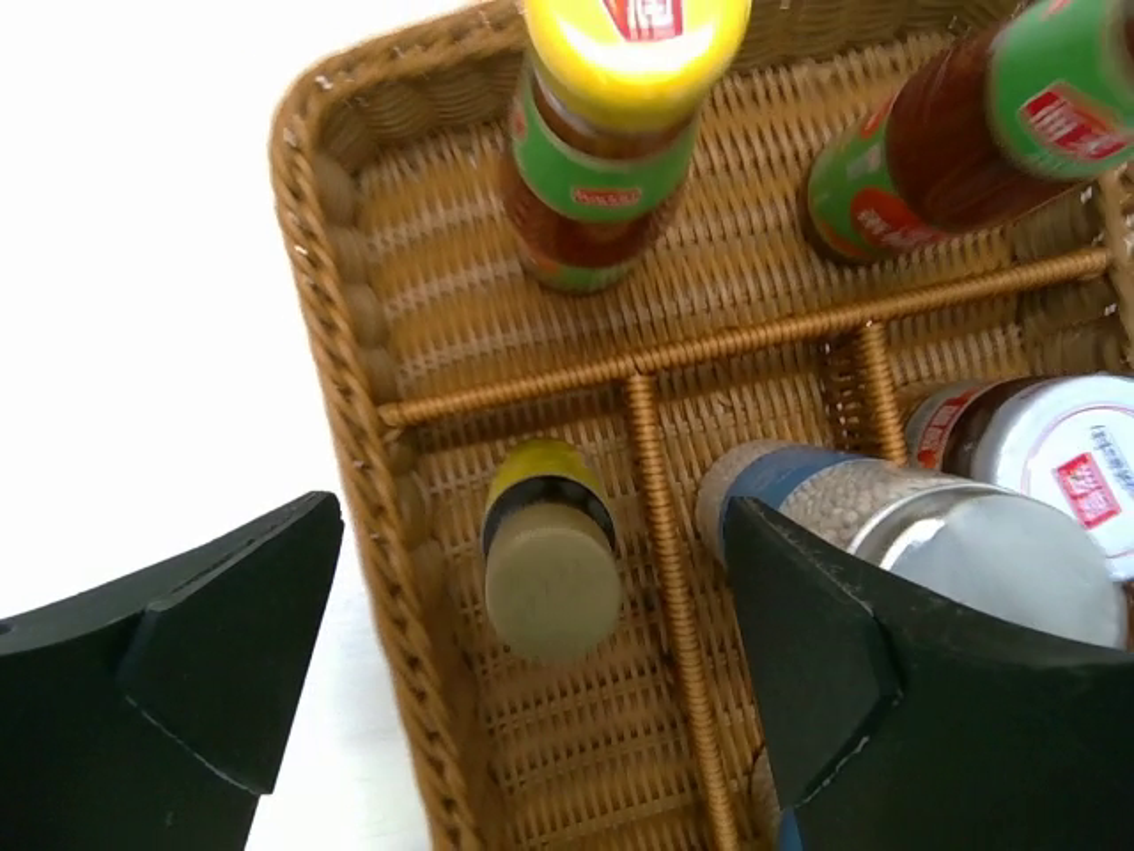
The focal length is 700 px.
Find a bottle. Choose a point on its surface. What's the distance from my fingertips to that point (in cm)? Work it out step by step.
Where the fingertips would meet: at (528, 510), depth: about 14.9 cm
Bottle: at (1017, 116), depth: about 15.5 cm
Ahead = object depth - fingertip depth = 15.5 - 14.9 = 0.6 cm
Right of the fingertips: about 11.0 cm
Down from the fingertips: about -8.8 cm
Total distance = sqrt(ahead^2 + right^2 + down^2) = sqrt(0.6^2 + 11.0^2 + (-8.8)^2) = 14.1 cm
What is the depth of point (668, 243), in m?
0.29
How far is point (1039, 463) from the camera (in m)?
0.20
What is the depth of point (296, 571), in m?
0.13
